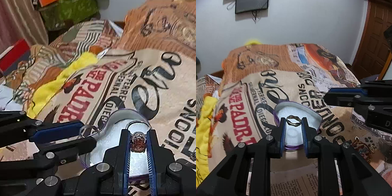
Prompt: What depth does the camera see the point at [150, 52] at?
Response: approximately 14.3 inches

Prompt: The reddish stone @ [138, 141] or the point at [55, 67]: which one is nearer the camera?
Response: the reddish stone @ [138, 141]

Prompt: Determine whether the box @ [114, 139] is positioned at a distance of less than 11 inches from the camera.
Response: yes

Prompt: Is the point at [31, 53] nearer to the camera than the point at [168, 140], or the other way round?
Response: the point at [168, 140]

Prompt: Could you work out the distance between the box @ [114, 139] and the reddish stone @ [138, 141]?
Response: approximately 3.9 inches

